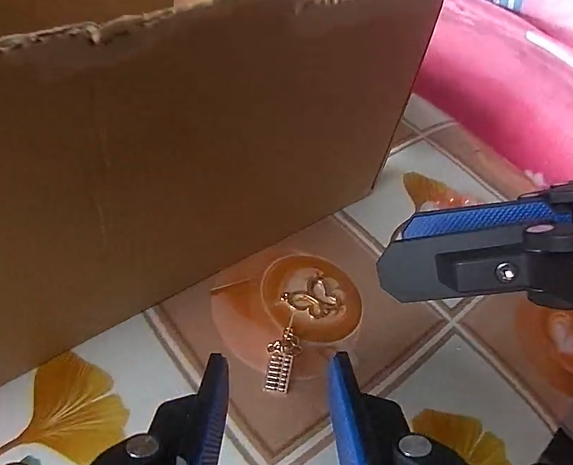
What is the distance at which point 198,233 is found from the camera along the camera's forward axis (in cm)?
14.6

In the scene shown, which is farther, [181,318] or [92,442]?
[181,318]

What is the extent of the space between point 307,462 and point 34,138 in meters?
0.12

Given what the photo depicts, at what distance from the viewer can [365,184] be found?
21.2 centimetres

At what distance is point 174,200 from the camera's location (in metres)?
0.13

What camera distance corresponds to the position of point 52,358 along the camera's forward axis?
134mm

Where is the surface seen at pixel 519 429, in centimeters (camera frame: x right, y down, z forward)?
(9.3, 7.6, 14.1)

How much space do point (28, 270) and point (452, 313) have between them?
0.16 metres

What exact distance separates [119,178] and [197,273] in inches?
2.55

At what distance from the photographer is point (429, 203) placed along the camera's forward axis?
0.725ft

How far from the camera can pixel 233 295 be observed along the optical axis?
0.548ft

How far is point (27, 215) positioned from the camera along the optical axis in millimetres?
92

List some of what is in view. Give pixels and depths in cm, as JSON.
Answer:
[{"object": "table", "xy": [425, 327], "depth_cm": 17.0}, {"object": "gold butterfly pendant", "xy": [309, 306], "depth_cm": 16.9}]

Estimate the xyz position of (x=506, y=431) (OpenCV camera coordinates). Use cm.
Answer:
(8.6, 7.6, 14.0)

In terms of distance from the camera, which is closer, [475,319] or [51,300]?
[51,300]

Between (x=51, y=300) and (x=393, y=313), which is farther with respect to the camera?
(x=393, y=313)

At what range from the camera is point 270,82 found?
11.9 centimetres

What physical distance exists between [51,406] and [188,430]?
7.2 centimetres
